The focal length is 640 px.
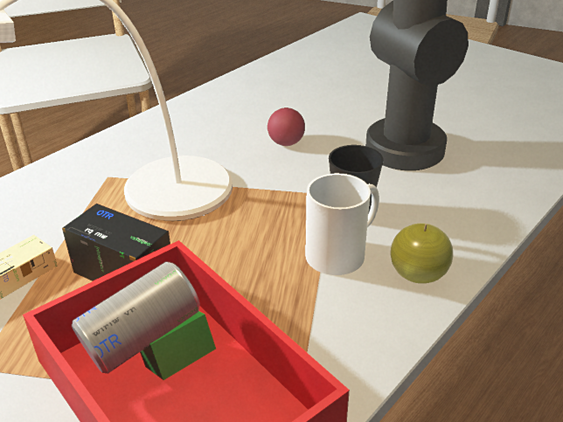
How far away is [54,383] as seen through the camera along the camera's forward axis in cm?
70.4

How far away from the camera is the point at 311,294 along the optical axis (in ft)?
2.698

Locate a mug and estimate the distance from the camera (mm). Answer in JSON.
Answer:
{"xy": [338, 226], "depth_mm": 805}

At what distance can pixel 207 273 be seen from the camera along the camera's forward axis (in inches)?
29.33

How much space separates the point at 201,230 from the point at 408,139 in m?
0.377

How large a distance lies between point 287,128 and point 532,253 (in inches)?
43.68

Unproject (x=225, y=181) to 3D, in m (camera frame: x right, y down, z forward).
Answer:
(-0.087, -0.047, 1.007)

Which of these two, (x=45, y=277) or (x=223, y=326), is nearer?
(x=223, y=326)

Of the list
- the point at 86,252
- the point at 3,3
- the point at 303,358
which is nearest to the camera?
the point at 303,358

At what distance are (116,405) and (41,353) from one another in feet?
0.332

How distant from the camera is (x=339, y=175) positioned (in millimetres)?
852

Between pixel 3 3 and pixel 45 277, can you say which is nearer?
pixel 3 3

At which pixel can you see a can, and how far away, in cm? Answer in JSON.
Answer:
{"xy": [136, 316], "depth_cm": 65.3}

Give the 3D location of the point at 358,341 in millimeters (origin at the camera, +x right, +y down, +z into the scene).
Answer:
(92, 154, 759)

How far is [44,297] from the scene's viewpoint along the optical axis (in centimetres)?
82.2

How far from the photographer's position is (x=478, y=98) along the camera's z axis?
127.7 centimetres

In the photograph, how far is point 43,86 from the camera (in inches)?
69.65

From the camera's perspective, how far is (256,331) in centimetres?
70.1

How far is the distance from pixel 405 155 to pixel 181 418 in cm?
57.3
